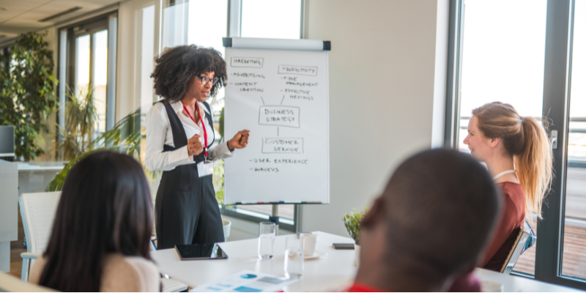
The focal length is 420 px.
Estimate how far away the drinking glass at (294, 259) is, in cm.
143.0
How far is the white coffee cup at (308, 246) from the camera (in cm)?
168.7
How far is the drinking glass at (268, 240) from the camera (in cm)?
165.0
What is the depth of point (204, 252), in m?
1.69
